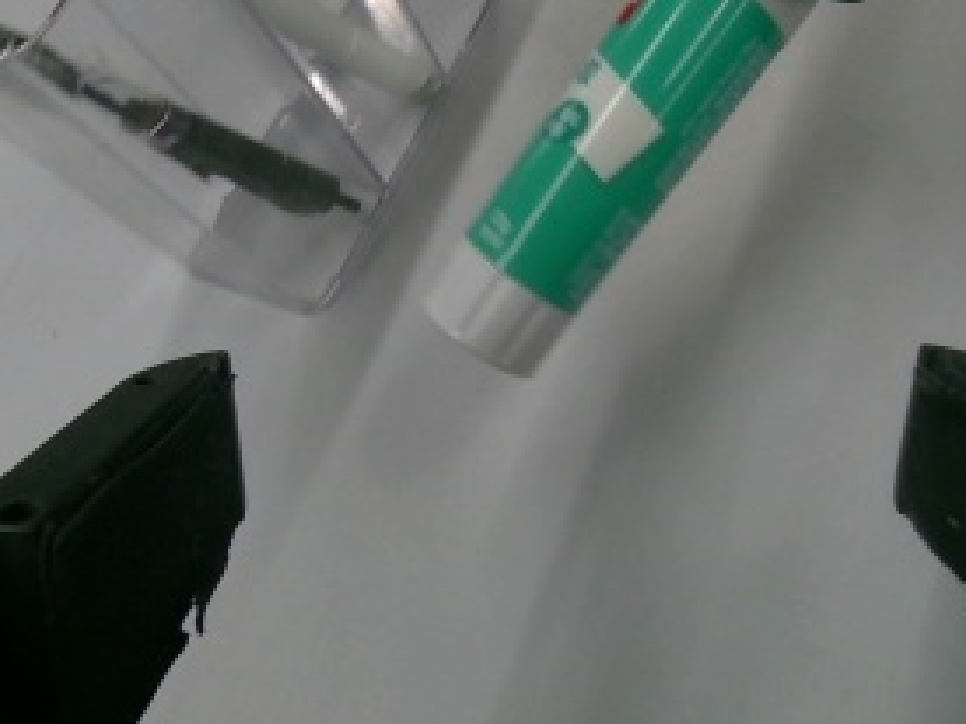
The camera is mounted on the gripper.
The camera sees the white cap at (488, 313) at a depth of 0.130 m.
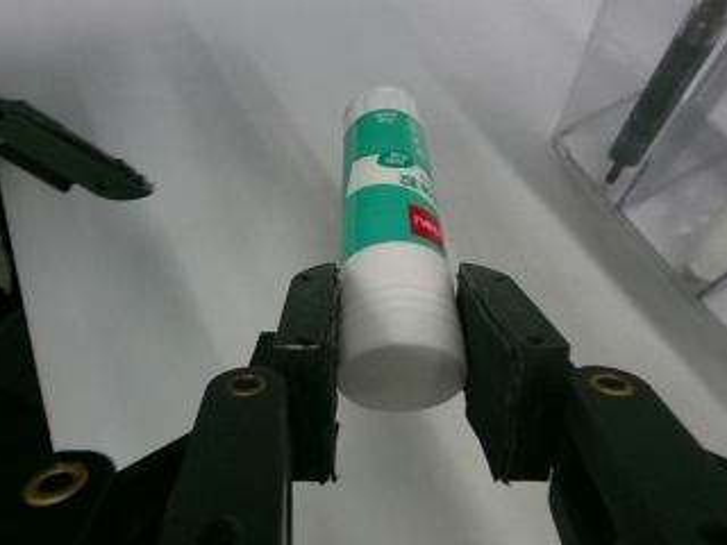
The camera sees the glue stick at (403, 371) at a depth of 0.079 m.
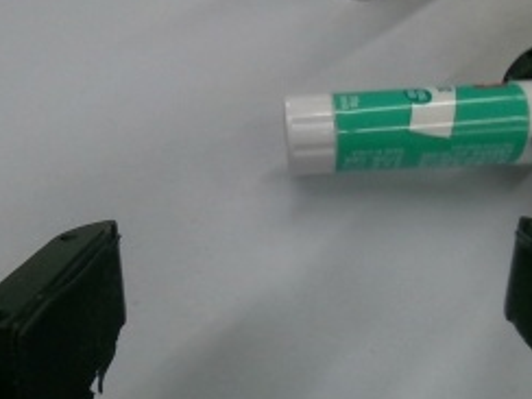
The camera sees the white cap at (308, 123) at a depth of 0.144 m.
